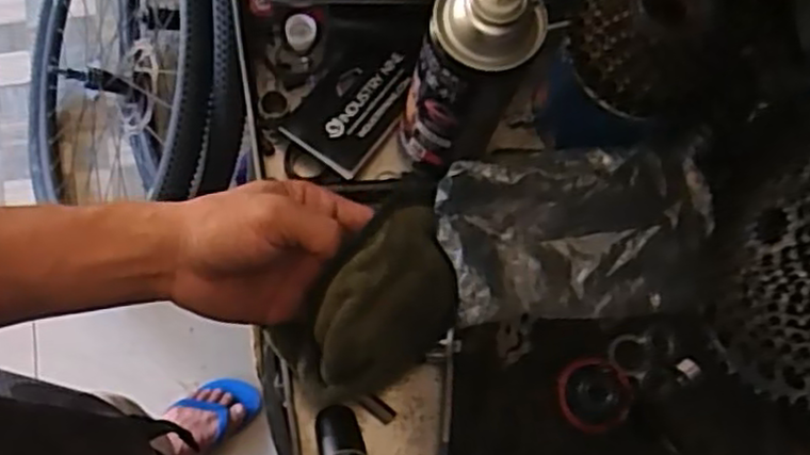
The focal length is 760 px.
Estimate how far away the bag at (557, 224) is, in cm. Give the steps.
Opposite edges: (437, 242), (714, 226)
Physical size ~ 18.9 cm
Size in the image = sqrt((714 - 437)**2 + (242 - 226)**2) = 277 px
Distance = focal length * physical size / size in the image = 760 * 18.9 / 277 = 51.9 cm
